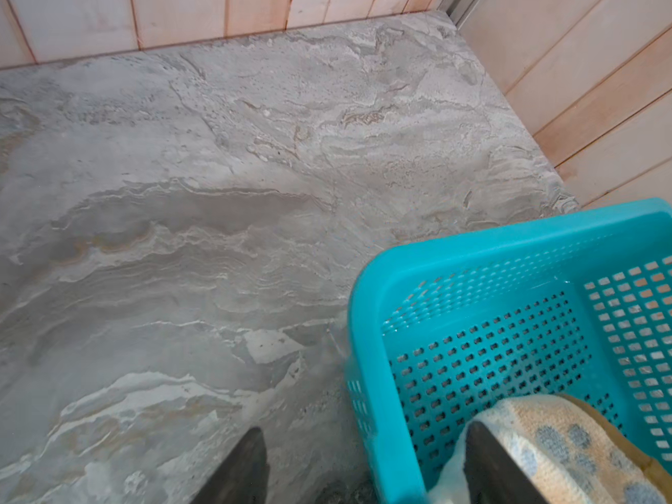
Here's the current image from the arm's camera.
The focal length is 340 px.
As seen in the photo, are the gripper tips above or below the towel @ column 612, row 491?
In the photo, the gripper tips are above the towel @ column 612, row 491.
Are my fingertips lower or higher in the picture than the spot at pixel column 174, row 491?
The fingertips are higher in the picture.
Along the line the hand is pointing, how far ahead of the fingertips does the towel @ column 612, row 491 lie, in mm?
Close to 67mm.
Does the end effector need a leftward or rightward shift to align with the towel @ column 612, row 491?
The answer is right.
